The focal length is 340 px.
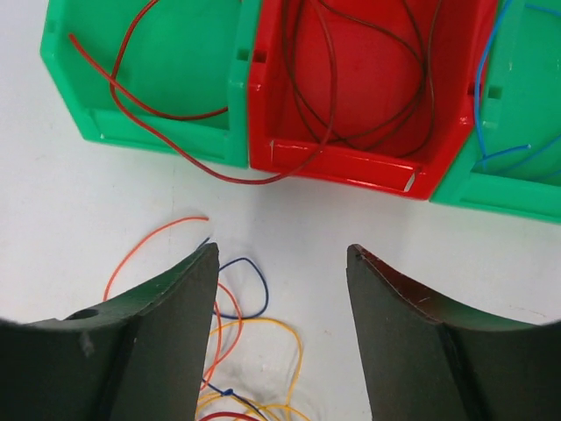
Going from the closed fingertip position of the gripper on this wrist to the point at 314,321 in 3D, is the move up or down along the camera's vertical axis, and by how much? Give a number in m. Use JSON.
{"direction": "down", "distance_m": 0.065}

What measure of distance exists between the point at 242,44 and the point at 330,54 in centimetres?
9.3

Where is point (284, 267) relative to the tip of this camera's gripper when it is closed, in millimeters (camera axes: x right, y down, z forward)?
(1, 25, 111)

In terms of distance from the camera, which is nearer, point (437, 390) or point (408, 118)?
point (437, 390)

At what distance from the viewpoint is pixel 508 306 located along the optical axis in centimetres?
24.8

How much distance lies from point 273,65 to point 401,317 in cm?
16.5

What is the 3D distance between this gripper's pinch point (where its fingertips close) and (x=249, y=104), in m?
0.09

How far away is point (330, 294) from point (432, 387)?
0.20 metres

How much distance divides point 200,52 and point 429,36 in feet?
0.56

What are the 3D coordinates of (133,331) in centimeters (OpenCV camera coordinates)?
(-2.9, 2.3, 6.5)

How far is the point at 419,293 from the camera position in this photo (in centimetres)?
9.0

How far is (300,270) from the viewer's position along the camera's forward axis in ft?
0.85

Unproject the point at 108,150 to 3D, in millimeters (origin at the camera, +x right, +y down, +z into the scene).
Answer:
(-141, -50, 272)

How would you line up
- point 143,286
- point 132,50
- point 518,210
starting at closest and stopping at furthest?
point 143,286 → point 518,210 → point 132,50

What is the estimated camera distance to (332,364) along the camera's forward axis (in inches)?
10.13

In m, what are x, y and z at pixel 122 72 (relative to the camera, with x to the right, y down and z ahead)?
(-0.121, -0.104, 0.252)

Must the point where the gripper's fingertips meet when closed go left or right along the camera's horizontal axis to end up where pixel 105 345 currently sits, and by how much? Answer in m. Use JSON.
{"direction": "left", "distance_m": 0.028}

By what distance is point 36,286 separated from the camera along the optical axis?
276 millimetres

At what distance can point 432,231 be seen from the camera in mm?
252

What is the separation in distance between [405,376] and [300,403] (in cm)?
21.4

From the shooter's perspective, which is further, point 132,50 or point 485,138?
point 132,50

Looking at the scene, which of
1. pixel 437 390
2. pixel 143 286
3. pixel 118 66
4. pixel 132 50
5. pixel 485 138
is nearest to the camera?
pixel 437 390

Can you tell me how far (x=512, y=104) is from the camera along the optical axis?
0.807ft

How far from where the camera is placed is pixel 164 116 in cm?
24.4

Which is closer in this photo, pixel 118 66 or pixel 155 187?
pixel 118 66

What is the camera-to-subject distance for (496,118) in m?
0.17

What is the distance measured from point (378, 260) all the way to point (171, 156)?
0.20m
